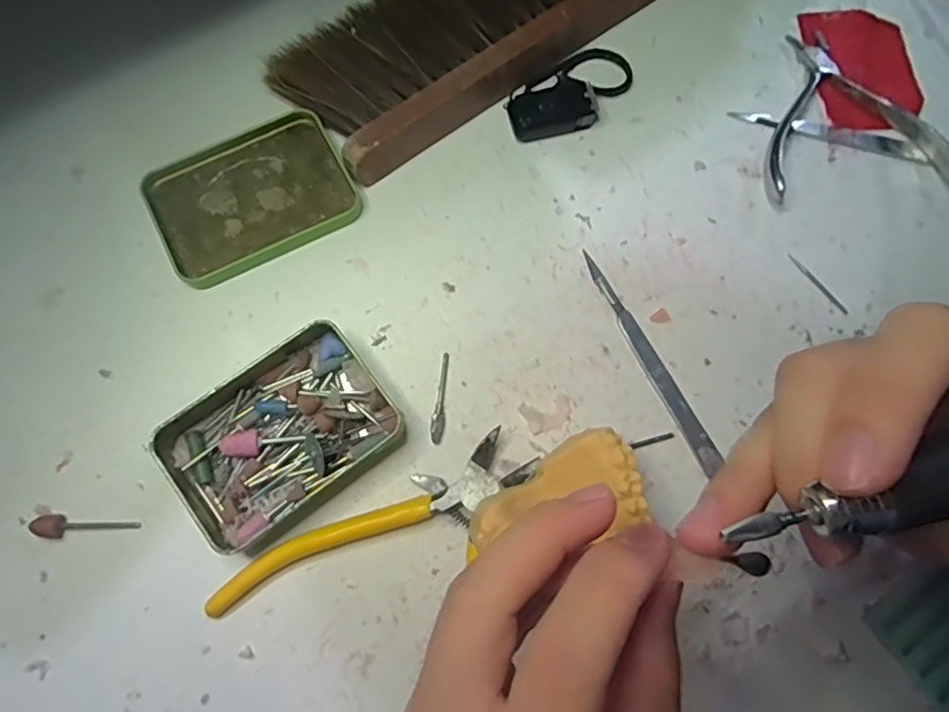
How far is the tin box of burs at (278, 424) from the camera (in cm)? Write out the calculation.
Endpoints: (184, 506), (372, 372)
Real span ~ 10.5 cm
Apparent span = sqrt((372 - 184)**2 + (506 - 372)**2) = 231 px
Focal length ~ 580 px
Depth = focal length * real span / apparent span = 580 * 10.5 / 231 = 26.4 cm
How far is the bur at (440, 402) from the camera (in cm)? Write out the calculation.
Endpoints: (444, 353), (436, 445)
Real span ~ 4.5 cm
Apparent span = sqrt((444 - 436)**2 + (445 - 353)**2) = 92 px
Depth = focal length * real span / apparent span = 580 * 4.5 / 92 = 28.4 cm
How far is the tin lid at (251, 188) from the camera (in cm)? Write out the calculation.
Endpoints: (160, 238), (340, 156)
Real span ~ 10.4 cm
Apparent span = sqrt((340 - 160)**2 + (238 - 156)**2) = 198 px
Depth = focal length * real span / apparent span = 580 * 10.4 / 198 = 30.5 cm
